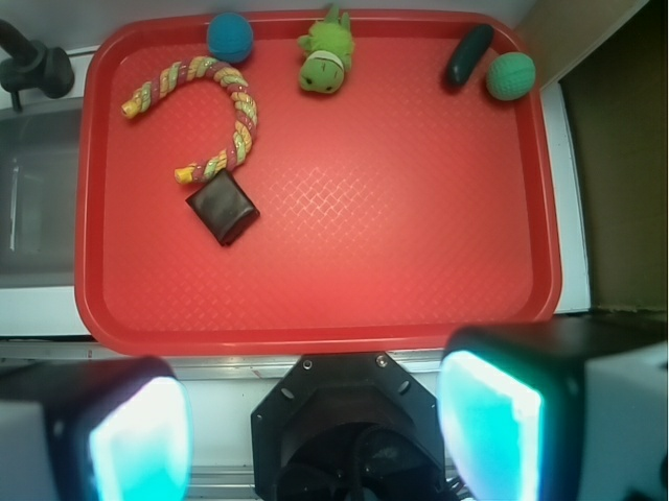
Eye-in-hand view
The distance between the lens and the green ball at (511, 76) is 28.3 centimeters.
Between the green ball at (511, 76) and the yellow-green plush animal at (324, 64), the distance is 16.1 centimeters.
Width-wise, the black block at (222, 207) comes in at 4.2 centimeters.
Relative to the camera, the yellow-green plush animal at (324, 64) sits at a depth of 28.4 centimeters.
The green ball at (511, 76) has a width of 4.2 centimeters.
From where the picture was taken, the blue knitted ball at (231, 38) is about 28.2 centimeters away.
